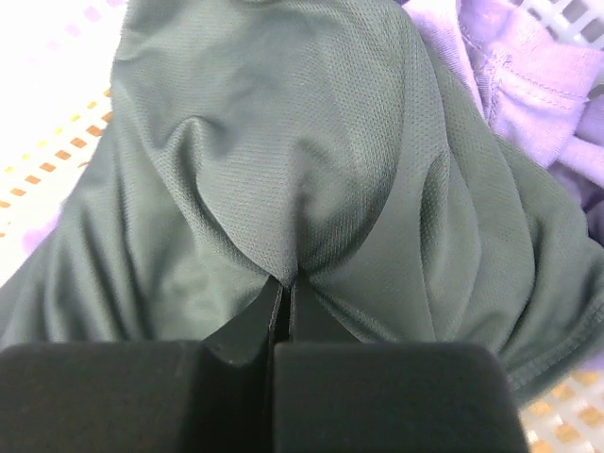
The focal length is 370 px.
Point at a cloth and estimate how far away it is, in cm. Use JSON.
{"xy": [286, 137], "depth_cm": 11.7}
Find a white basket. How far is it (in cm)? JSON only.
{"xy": [573, 21], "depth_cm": 13.8}
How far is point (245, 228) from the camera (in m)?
0.119
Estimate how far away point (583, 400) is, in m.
0.131
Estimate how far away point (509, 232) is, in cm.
13.5
